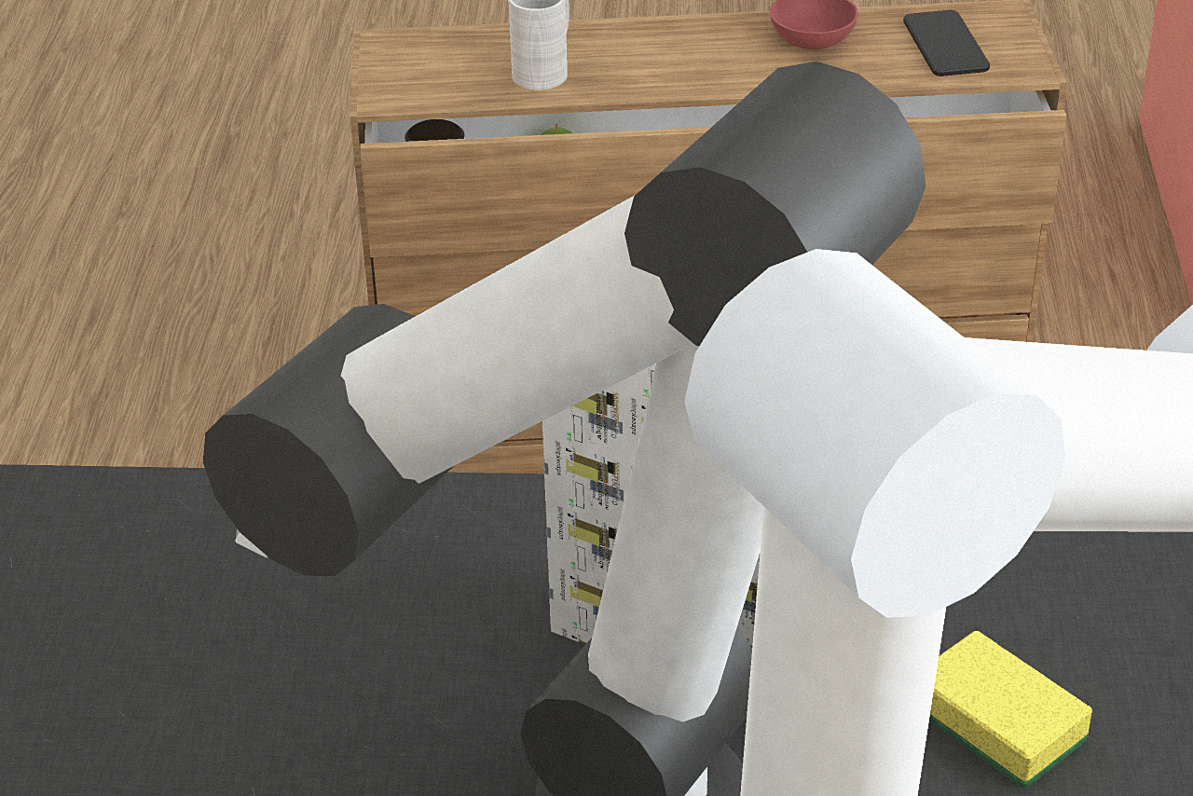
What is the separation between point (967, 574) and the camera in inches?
35.43

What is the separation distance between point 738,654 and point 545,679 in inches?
8.81

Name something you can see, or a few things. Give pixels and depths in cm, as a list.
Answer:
- sponge (1006,709): 147.9 cm

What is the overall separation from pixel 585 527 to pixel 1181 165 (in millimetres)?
2290

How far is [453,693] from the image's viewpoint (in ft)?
5.06

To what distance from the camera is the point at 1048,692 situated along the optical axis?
1491 mm

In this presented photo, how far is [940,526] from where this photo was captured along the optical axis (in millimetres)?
871

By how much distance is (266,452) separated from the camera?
1168 millimetres

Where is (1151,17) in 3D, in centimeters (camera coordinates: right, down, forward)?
(106.1, -72.8, 418.3)

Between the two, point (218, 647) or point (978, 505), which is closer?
point (978, 505)

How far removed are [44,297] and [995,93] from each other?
1.57 metres

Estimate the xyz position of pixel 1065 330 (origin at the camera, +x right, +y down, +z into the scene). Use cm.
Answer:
(73.0, -10.5, 340.3)

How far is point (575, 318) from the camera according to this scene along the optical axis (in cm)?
110.5

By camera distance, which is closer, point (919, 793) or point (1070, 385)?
point (1070, 385)

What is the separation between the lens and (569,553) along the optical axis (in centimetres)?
153.0

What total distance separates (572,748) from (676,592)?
15.8cm

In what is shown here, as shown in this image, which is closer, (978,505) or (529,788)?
(978,505)

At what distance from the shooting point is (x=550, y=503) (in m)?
1.51
